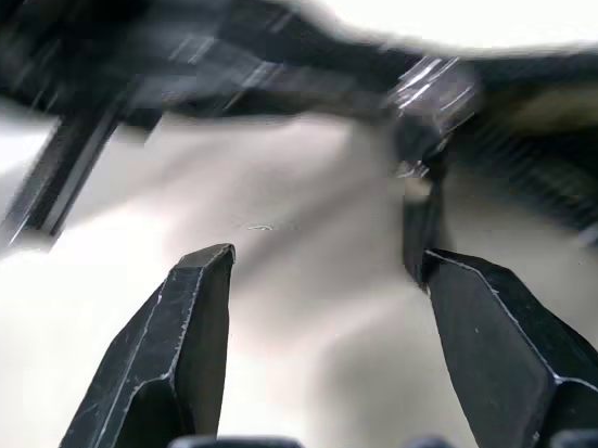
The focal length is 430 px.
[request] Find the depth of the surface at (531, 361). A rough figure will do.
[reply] 6 cm
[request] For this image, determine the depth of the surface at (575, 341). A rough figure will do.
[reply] 6 cm
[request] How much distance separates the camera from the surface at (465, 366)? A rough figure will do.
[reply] 8 cm
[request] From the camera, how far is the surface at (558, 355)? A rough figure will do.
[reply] 6 cm
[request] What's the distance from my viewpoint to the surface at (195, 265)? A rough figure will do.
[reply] 8 cm
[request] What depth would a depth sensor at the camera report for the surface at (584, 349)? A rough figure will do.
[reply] 6 cm
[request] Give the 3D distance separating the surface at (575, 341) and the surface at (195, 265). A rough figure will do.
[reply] 6 cm
